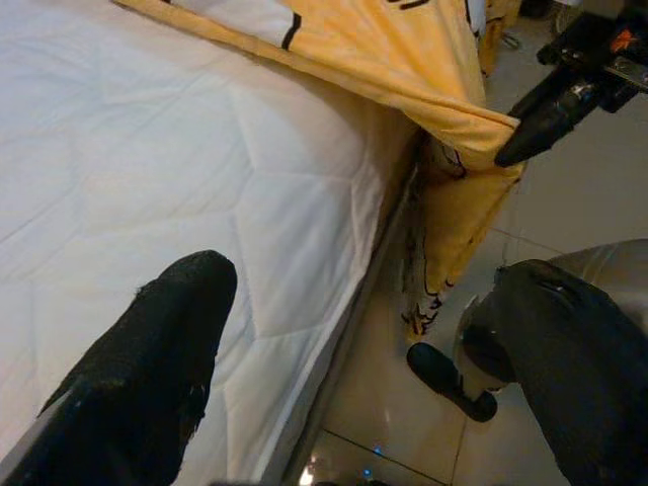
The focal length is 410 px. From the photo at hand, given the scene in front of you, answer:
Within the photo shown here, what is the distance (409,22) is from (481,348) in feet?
1.24

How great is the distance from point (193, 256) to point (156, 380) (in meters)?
0.04

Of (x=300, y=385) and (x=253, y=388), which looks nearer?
(x=253, y=388)

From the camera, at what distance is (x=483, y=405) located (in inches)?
30.10

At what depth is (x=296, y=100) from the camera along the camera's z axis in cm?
30.7

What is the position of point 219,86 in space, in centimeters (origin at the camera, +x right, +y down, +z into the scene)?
(-8.3, -11.8, 30.4)

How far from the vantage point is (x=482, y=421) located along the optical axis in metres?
0.77

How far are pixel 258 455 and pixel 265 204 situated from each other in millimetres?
164

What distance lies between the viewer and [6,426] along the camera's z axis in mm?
197

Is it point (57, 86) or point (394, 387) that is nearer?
point (57, 86)

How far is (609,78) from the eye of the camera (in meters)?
0.24

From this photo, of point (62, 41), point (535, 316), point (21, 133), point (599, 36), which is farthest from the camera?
point (62, 41)

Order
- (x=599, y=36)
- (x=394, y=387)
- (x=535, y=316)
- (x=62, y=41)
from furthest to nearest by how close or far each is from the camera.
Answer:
(x=394, y=387) > (x=62, y=41) > (x=599, y=36) > (x=535, y=316)

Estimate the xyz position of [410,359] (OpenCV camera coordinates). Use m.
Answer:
(0.156, 0.227, 0.807)

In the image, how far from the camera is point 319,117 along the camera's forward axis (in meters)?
0.31

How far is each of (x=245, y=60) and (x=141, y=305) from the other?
289 millimetres

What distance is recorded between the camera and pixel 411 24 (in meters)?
0.34

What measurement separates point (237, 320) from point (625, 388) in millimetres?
216

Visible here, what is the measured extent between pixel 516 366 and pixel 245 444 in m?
0.21

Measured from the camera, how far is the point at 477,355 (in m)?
0.52

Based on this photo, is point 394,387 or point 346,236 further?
point 394,387

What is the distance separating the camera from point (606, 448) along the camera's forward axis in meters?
0.06

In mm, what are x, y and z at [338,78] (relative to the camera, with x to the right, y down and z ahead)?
(6, -122, 299)
